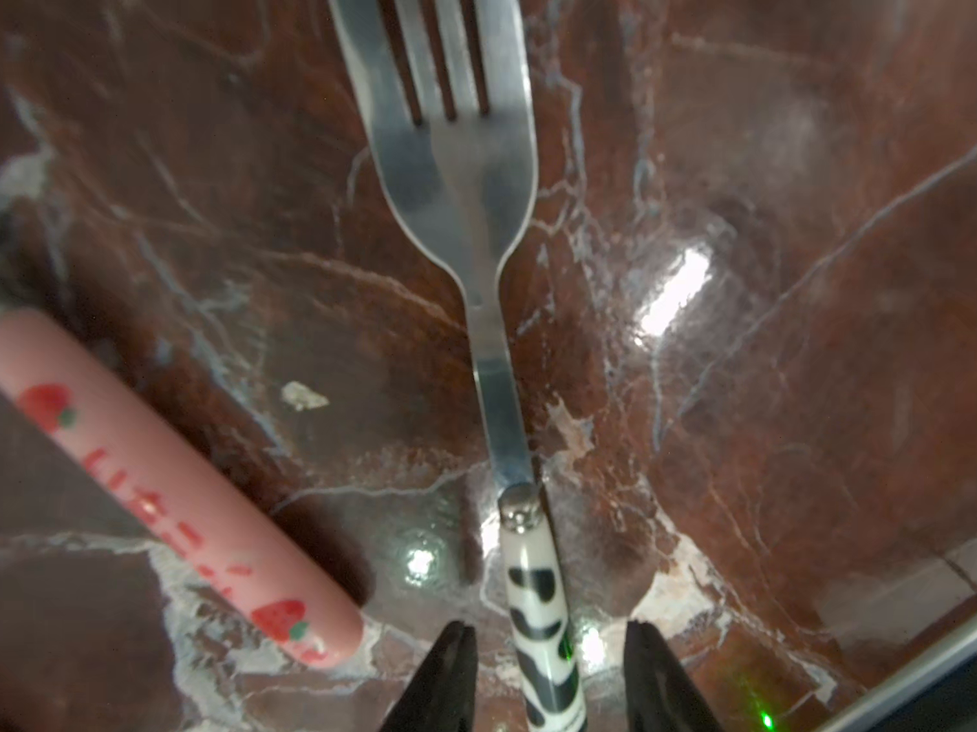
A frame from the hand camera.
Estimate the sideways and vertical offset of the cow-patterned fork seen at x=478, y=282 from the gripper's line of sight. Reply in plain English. 1 centimeter to the left and 7 centimeters up, then it's aligned.
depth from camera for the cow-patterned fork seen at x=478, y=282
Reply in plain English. It's roughly 8 centimeters from the lens.
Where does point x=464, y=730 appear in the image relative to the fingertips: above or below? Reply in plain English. Point x=464, y=730 appears below the fingertips in the image.
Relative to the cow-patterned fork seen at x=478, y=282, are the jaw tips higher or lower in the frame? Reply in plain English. In the frame, the jaw tips appear lower than the cow-patterned fork seen at x=478, y=282.
